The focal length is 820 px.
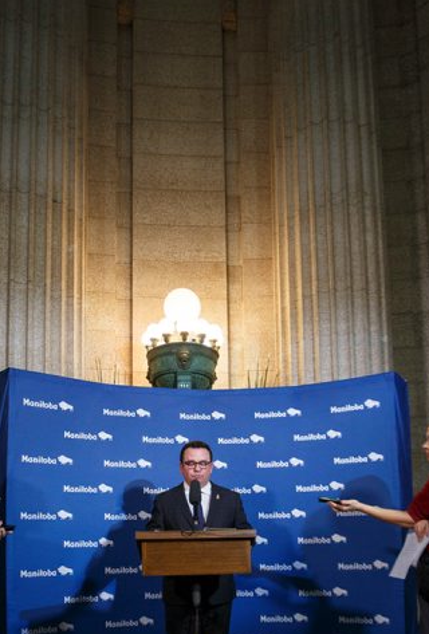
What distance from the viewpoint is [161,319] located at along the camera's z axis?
9.08 m

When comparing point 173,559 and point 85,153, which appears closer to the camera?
point 173,559

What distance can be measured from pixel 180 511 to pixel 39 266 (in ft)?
13.4

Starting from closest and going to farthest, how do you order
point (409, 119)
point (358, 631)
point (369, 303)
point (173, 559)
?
point (173, 559)
point (358, 631)
point (369, 303)
point (409, 119)

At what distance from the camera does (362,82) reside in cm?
904

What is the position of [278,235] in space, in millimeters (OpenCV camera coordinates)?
(695, -890, 8998)

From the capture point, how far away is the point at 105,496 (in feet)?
18.1

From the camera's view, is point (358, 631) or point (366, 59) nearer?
point (358, 631)

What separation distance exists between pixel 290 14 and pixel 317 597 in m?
6.63

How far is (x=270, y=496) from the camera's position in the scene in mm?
5734

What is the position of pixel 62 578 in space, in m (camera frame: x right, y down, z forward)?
(-0.99, 1.69, 5.21)

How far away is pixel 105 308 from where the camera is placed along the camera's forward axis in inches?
363

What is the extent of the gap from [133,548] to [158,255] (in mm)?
4693

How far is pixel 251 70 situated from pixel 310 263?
10.2 feet

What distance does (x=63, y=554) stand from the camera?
525 centimetres

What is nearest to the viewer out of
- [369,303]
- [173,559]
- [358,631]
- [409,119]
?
[173,559]

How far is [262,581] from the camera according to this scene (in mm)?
5598

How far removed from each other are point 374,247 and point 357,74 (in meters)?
1.98

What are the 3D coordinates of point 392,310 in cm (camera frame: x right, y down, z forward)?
(203, -7, 938)

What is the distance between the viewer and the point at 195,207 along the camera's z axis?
9.80 meters

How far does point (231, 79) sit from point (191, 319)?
3.61 meters

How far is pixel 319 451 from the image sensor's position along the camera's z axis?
18.8 feet

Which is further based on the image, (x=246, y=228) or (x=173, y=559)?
(x=246, y=228)
